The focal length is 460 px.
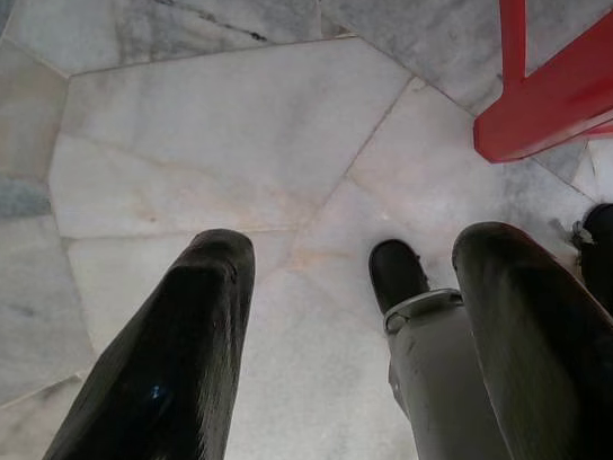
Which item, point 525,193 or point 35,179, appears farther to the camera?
point 35,179

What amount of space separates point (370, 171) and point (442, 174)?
0.327 ft

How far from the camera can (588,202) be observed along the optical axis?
60.7 centimetres

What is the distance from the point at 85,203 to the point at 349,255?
392 millimetres

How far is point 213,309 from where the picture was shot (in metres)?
0.072

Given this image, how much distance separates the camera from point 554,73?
15.63 inches

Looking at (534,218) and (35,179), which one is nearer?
(534,218)

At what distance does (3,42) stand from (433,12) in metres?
0.619

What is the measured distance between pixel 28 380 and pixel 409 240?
601 millimetres

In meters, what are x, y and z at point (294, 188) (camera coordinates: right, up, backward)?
(-0.016, 0.058, -0.646)

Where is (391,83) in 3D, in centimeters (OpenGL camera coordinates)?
(11.7, 20.1, -62.2)

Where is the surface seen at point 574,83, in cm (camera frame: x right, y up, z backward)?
(22.7, 12.4, -37.4)

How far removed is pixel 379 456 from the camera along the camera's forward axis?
25.81 inches

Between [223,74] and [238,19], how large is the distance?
7.9cm

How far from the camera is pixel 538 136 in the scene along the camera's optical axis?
0.471 m

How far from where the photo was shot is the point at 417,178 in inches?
24.74

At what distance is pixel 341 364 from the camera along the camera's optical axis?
65.3 cm

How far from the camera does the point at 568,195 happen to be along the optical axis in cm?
60.9

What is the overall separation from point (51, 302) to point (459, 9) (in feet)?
2.352

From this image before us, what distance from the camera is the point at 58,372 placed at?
695mm
